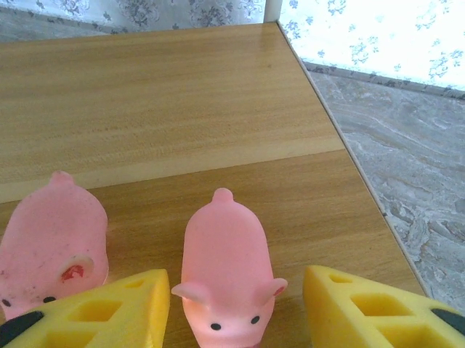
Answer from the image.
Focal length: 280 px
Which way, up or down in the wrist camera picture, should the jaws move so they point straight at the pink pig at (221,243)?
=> The gripper should go up.
